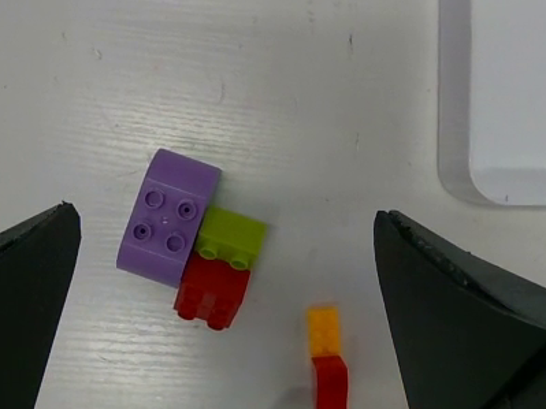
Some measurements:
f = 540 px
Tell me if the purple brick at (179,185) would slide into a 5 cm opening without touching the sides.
Yes.
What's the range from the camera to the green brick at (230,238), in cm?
~26.4 cm.
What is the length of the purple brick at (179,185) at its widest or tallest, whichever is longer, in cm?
~6.0 cm.
